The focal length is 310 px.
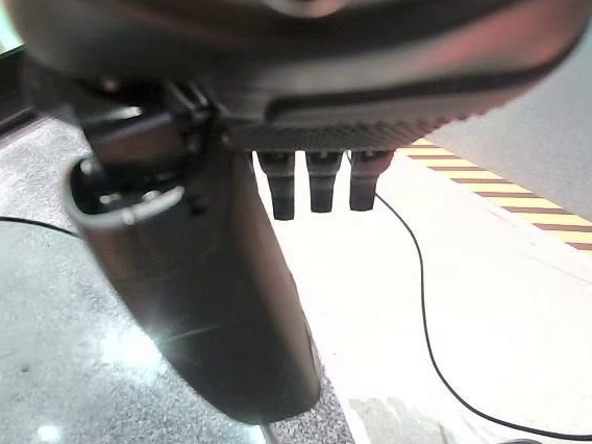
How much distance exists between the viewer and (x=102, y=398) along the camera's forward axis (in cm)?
42.4

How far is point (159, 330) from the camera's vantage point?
0.258ft

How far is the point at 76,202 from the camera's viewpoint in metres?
0.064

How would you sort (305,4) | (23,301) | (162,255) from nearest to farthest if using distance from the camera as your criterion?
(305,4)
(162,255)
(23,301)

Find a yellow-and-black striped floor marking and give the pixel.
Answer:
(524,197)

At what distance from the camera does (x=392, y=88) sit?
54 millimetres

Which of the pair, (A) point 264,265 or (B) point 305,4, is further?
(A) point 264,265

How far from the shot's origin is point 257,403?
0.110m

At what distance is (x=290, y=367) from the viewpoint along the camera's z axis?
4.23 inches

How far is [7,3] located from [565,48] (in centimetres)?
8.7

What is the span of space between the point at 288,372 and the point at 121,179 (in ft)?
0.270

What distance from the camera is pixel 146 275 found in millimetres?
71

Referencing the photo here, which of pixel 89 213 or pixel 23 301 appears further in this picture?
pixel 23 301

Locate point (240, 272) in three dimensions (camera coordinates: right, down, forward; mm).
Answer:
(-14, 12, 77)

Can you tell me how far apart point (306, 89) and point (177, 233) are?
3.8 centimetres

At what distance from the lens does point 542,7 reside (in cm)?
4.6

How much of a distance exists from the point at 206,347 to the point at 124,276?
3.1cm

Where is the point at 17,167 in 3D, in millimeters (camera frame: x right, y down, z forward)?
(-687, -134, 775)
